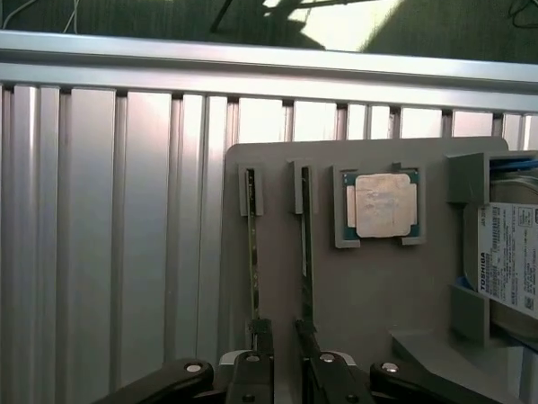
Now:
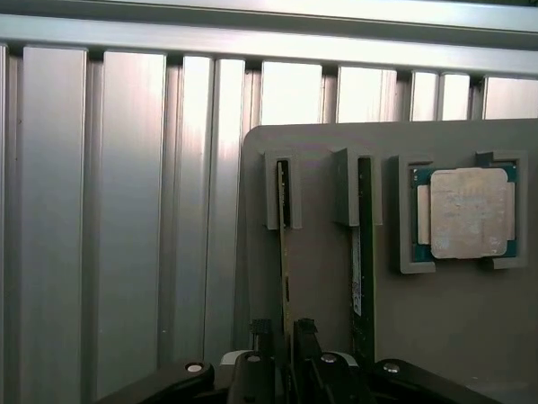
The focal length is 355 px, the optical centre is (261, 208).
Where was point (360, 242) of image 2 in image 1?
[305, 225]
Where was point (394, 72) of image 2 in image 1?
[334, 104]
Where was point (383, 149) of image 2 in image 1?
[323, 160]
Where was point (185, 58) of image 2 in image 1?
[184, 95]
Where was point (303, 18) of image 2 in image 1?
[268, 67]
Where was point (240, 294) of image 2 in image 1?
[224, 264]
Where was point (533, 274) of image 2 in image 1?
[435, 250]
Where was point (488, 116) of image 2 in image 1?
[403, 135]
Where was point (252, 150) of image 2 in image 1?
[231, 161]
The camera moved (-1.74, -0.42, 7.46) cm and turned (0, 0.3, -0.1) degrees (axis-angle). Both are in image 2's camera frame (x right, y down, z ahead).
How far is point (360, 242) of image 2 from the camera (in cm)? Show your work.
In image 1: (305, 225)
Lens distortion: small
Without the rotation = (305, 225) rotated by (0, -0.3, 0.1) degrees = (303, 225)
Disparity in x = 303 - 360 = -57 px
Pixels from centre = 303 - 261 = 42 px
Depth = (focal length * move right - pixels from centre * move ahead) / disparity = (355 * (-1.74) - 42 * 7.46) / (-57) = (-617.7 - 313.32) / (-57) = -931.02 / (-57) = 16.3 cm
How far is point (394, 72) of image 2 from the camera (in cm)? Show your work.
In image 1: (334, 104)
Lens distortion: small
Without the rotation = (334, 104) rotated by (0, -0.3, 0.1) degrees = (332, 104)
Disparity in x = 332 - 394 = -62 px
Pixels from centre = 332 - 261 = 71 px
Depth = (focal length * move right - pixels from centre * move ahead) / disparity = (355 * (-1.74) - 71 * 7.46) / (-62) = (-617.7 - 529.66) / (-62) = -1147.36 / (-62) = 18.5 cm
